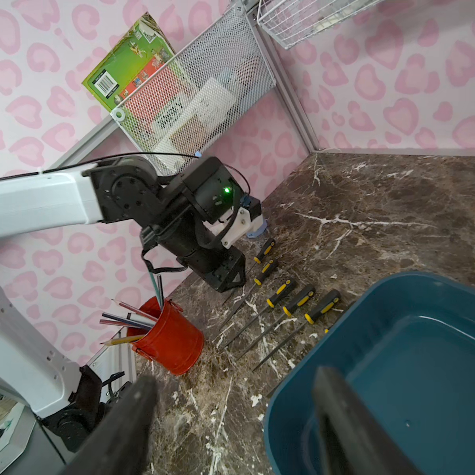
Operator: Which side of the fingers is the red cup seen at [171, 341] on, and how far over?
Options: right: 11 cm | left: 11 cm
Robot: left: 11 cm
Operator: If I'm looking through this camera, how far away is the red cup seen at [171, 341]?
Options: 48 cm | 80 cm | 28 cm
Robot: 48 cm
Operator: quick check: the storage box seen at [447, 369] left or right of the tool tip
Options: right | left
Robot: right
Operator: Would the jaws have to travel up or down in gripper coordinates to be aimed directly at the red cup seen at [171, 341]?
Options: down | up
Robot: down
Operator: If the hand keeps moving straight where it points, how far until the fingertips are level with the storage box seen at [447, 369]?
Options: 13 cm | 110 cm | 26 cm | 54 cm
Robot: 13 cm
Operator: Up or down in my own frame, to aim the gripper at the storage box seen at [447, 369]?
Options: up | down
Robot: down
